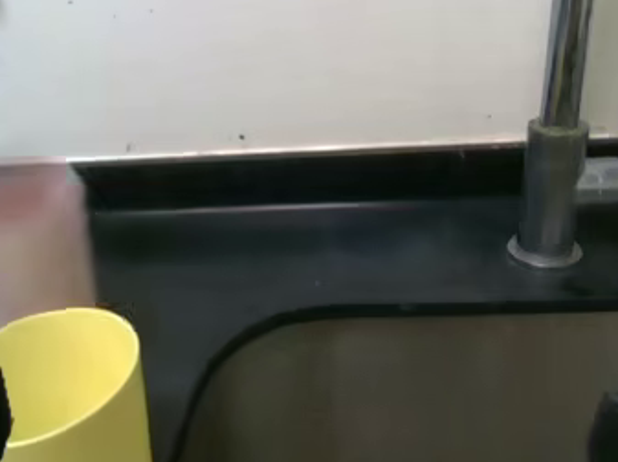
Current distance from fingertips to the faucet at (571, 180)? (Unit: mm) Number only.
352
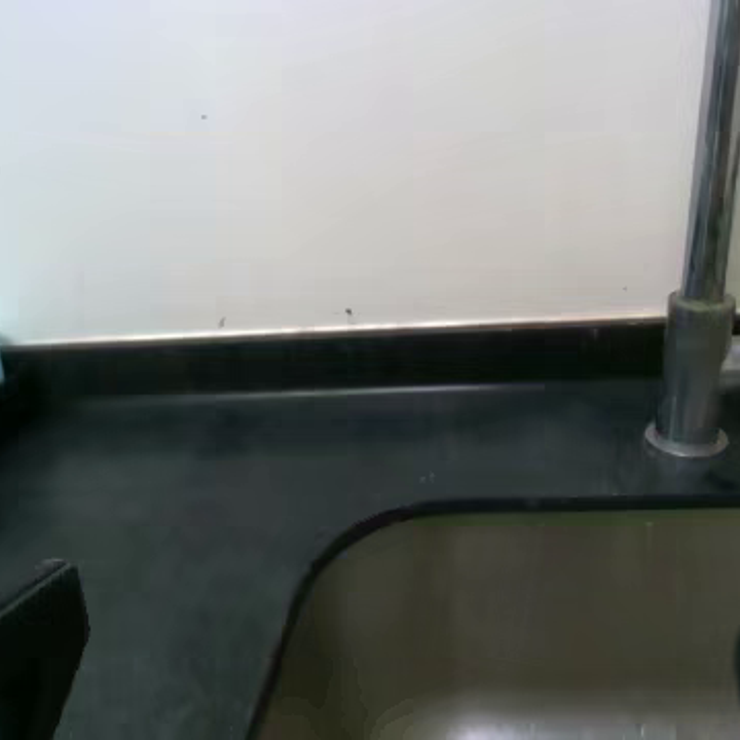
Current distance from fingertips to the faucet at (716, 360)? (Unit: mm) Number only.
353
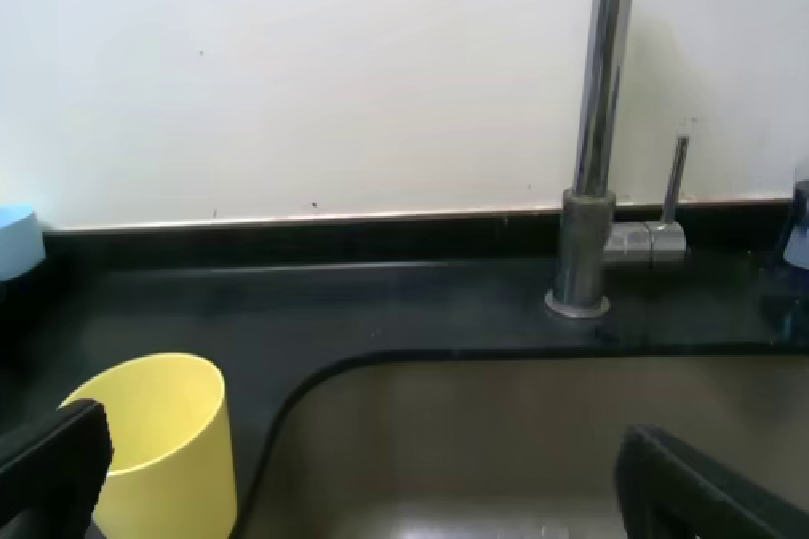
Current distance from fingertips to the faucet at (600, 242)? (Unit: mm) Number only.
353
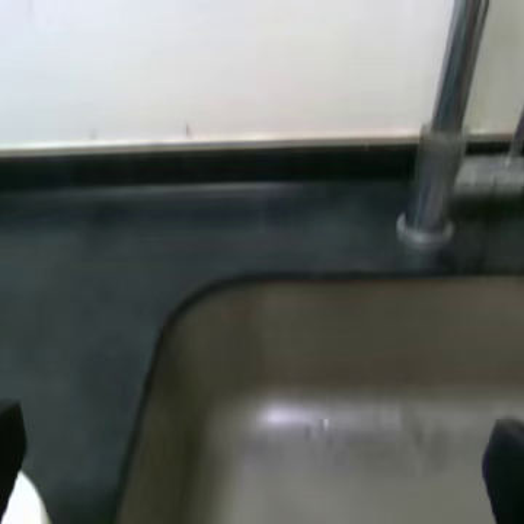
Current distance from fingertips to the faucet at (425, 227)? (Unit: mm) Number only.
368
